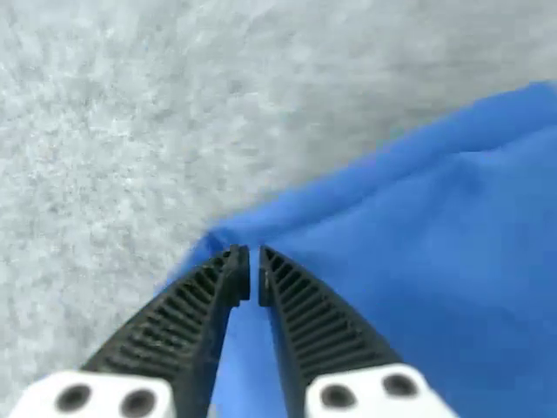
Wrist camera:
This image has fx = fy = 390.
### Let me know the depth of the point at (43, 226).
6.9 in

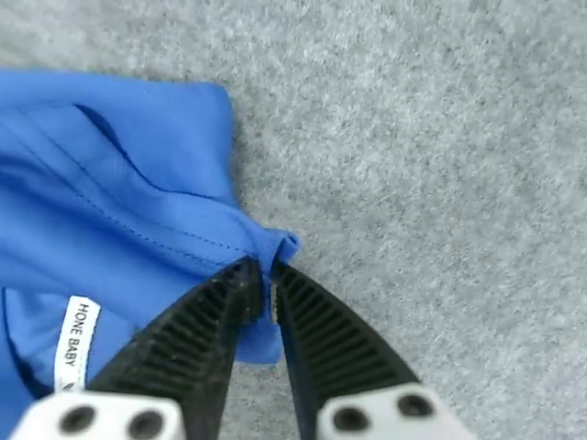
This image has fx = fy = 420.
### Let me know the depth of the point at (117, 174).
5.3 in

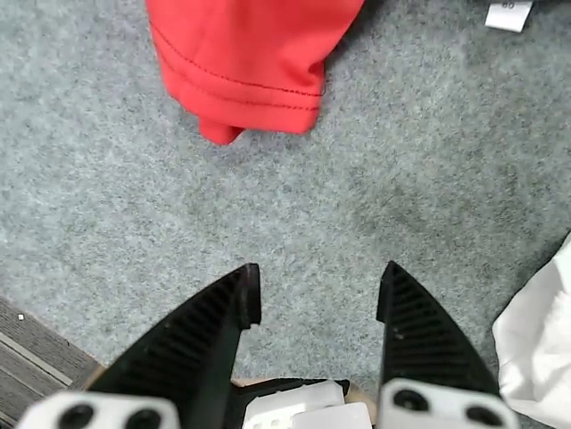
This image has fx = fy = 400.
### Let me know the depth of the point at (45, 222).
8.5 in

